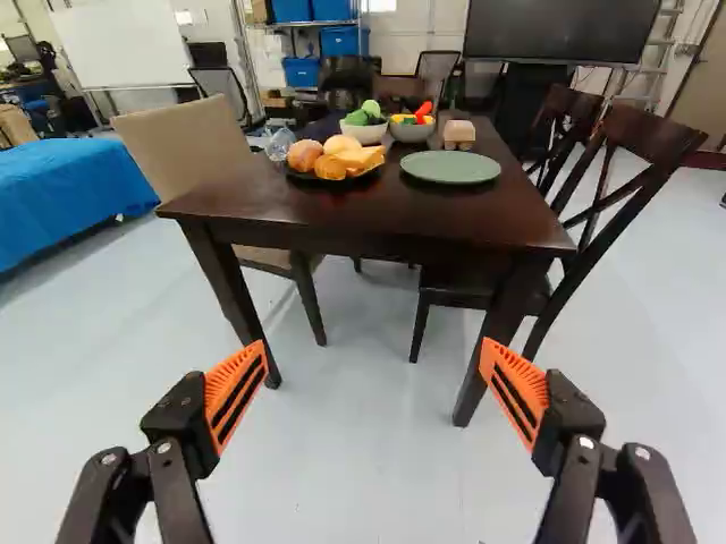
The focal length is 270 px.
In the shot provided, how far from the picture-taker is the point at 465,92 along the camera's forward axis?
124.44 inches

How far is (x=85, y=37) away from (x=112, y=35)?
43.2 centimetres

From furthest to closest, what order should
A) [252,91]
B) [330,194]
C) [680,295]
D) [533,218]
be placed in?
[252,91], [680,295], [330,194], [533,218]

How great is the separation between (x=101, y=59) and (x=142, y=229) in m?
3.71

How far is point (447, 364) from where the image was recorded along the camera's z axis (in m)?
1.03

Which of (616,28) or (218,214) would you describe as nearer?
(218,214)

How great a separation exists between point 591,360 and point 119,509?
135.4 cm

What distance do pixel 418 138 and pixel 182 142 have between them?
75.3 centimetres

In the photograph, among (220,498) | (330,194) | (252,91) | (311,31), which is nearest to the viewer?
(330,194)

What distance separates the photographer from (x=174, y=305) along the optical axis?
51.52 inches

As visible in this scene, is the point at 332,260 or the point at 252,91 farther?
the point at 252,91

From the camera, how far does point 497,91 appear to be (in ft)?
9.90

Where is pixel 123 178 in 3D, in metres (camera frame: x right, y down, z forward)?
(-1.651, -0.693, 1.756)

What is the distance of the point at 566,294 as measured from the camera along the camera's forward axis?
0.72 meters

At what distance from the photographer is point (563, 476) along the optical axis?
0.301ft

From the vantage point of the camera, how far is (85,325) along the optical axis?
1217 millimetres

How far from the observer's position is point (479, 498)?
72.8 cm

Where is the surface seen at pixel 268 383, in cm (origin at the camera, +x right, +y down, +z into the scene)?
(-36.8, 35.3, 94.9)

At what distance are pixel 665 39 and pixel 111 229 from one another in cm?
561.9

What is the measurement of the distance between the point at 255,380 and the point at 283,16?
3.89 metres

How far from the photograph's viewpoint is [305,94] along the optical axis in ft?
11.23

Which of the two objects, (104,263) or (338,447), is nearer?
(338,447)

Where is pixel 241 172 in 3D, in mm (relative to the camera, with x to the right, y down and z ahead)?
(-342, -286, 698)
